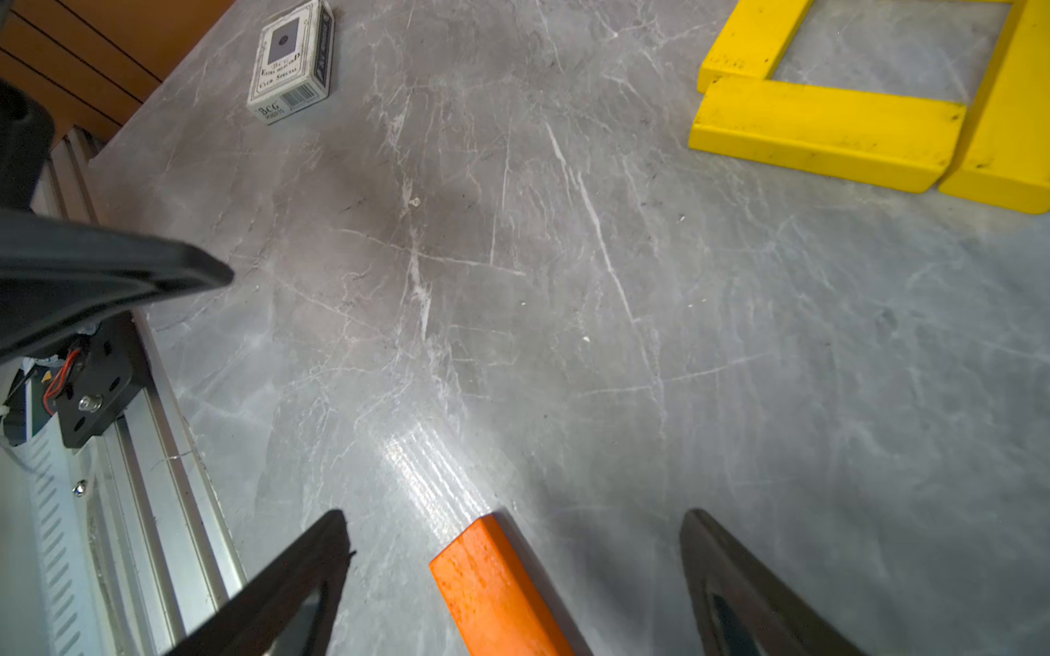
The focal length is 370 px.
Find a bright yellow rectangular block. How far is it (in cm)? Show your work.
Location: (752, 42)
Edge pixels: (724, 28), (779, 59)
Size in pixels = √((779 - 724)² + (59 - 28)²) = 63 px
True size ≈ 3.1 cm
Distance = focal length · true size / size in pixels = 370 · 3.1 / 63 = 18.2 cm
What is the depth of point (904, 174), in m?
0.143
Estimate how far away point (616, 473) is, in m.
0.151
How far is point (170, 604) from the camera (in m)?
0.201
